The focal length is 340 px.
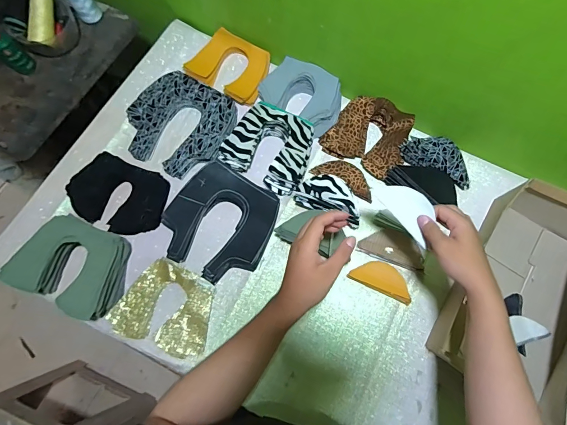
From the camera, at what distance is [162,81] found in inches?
27.77

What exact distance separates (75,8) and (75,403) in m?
1.18

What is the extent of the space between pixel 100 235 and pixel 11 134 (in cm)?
32.3

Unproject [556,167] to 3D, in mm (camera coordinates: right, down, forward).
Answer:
(468, -77, 542)

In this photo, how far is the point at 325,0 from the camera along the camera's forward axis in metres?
0.54

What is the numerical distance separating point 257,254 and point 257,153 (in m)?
0.20

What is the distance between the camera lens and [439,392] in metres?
0.53

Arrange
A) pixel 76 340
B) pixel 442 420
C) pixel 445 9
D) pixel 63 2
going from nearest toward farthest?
pixel 445 9 < pixel 442 420 < pixel 63 2 < pixel 76 340

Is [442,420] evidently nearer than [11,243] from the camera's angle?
Yes

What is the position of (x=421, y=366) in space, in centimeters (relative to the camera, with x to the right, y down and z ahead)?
(23.1, 25.6, 55.2)

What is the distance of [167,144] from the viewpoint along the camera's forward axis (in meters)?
0.71

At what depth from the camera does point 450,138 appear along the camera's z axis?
641 mm

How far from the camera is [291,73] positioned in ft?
2.27

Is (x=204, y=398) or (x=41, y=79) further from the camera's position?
(x=41, y=79)

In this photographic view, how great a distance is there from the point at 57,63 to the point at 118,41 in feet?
0.43

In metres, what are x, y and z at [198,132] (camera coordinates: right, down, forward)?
(-0.158, -0.153, 0.678)

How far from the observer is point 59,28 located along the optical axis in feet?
2.50

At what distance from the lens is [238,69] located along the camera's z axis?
741mm

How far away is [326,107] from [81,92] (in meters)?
0.51

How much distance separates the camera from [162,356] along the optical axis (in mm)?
587

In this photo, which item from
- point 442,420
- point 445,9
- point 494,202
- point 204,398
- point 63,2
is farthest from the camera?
point 63,2

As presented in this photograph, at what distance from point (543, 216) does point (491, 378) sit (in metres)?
0.44
